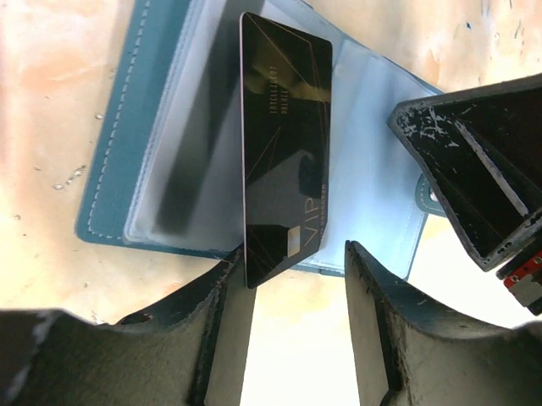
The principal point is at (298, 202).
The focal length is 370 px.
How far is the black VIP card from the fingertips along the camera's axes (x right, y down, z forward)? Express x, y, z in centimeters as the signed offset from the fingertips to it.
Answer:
(-0.4, -6.9, -2.5)
